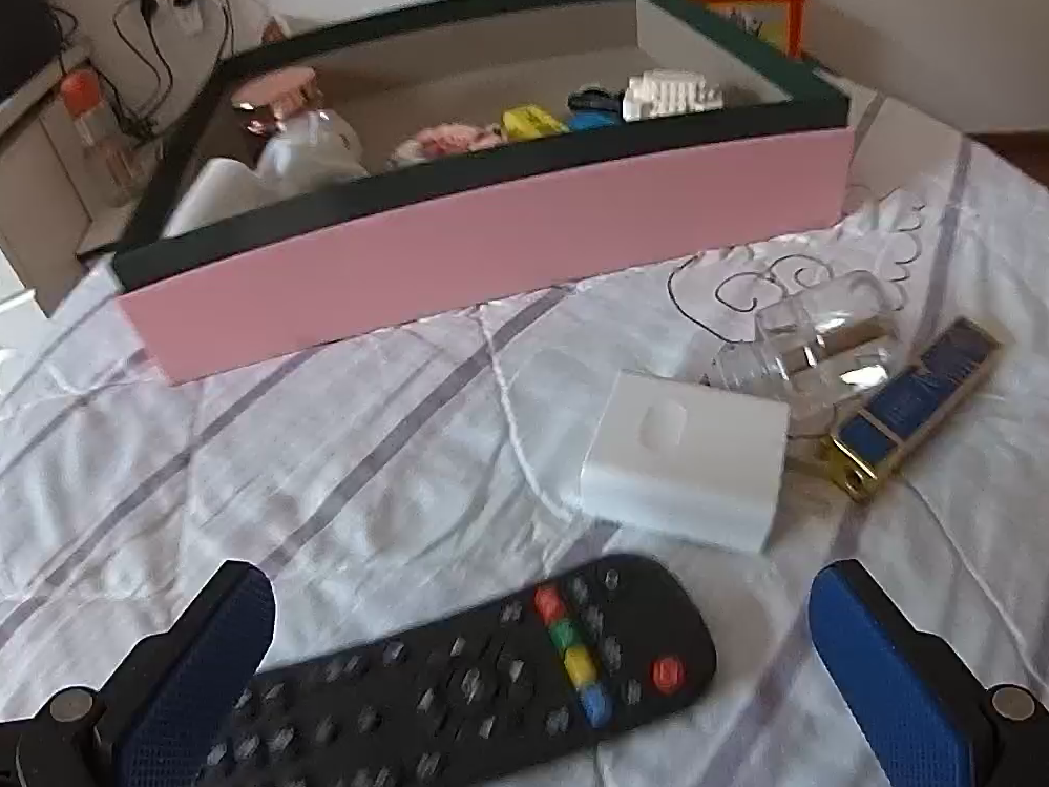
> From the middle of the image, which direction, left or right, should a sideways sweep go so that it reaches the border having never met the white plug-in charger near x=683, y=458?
Left.
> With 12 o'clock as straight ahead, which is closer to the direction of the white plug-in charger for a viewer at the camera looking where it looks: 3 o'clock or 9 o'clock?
3 o'clock.
